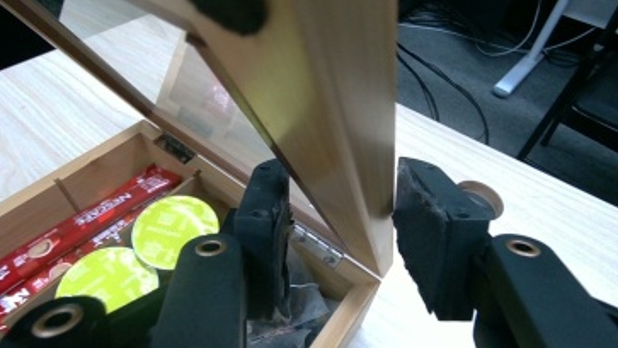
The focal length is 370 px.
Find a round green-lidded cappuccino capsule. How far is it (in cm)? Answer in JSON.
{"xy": [177, 219], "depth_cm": 24.3}
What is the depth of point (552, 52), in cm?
179.2
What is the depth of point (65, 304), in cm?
5.8
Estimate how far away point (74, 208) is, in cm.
27.9
